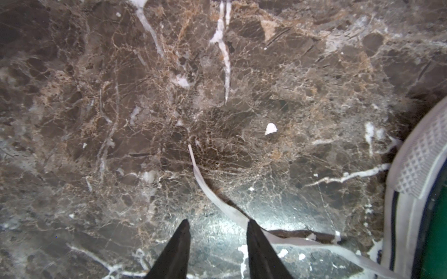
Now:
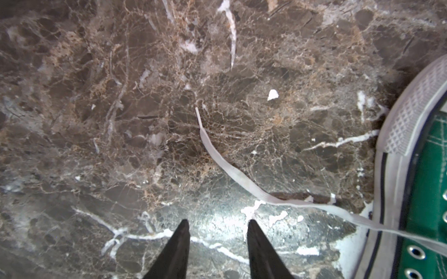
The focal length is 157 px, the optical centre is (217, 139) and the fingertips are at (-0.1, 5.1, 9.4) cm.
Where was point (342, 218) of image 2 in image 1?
[347, 259]
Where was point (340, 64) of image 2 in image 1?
[346, 94]
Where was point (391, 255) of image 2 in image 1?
out of view
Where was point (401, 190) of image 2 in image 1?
[414, 235]
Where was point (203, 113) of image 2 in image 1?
[196, 149]
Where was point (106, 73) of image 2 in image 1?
[96, 111]
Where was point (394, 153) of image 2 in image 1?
[406, 194]
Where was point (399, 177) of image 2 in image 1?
[413, 221]
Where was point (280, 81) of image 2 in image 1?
[278, 114]
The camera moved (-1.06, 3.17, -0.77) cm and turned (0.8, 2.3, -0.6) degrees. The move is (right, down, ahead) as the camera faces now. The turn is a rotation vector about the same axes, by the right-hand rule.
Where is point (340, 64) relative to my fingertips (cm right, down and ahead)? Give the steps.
Same point in image 1: (346, 94)
Lens distortion: small
Corrected for the turn = (346, 94) rotated by (-0.8, -2.3, 0.6) degrees = (336, 99)
Disparity in y = 99 - 64 = 35 px
Pixels from centre = 99 - 139 = -40 px
Depth = (focal length * move down - pixels from centre * move ahead) / disparity = (157 * 3.17 - (-40) * (-0.77)) / 35 = (497.69 - 30.8) / 35 = 466.89 / 35 = 13.3 cm
Right of the camera ≈ 10.6 cm
Down from the camera ≈ -5.9 cm
Offset = (right, down, depth) - fingertips = (10.6, -5.9, 13.3) - (-0.1, 5.1, 9.4) = (10.7, -11.0, 3.9) cm
If I closed now, would that point be between the fingertips? no
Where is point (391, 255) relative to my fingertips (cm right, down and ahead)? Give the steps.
Same point in image 1: out of view, so can't triangulate
Depth by eye ≈ 13.5 cm
Right of the camera ≈ 15.1 cm
Down from the camera ≈ 9.4 cm
Offset = (right, down, depth) - fingertips = (15.1, 9.4, 13.5) - (-0.1, 5.1, 9.4) = (15.2, 4.3, 4.1) cm
If I closed now, would that point be between the fingertips? no
